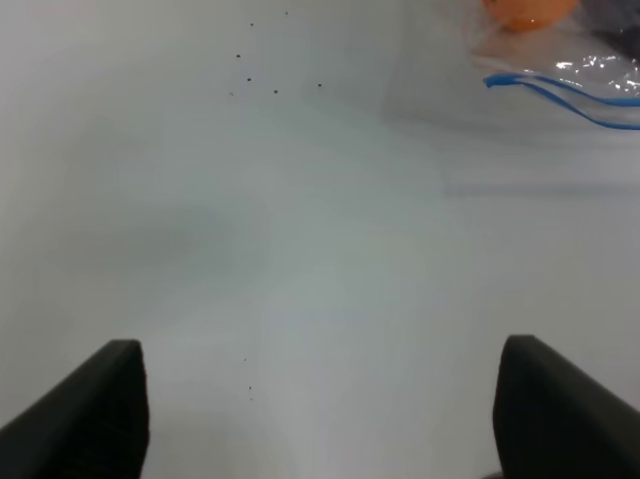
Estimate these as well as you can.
[request] How far past the fingertips, in the pointing direction, is the blue strip at [502, 79] in centimetres? No need to be exact.
[reply] The blue strip at [502, 79] is 39 cm ahead.
[request] what sideways move puts the gripper in line with the blue strip at [502, 79] in centimetres? No need to be exact.
[reply] Just about 15 cm to the right.
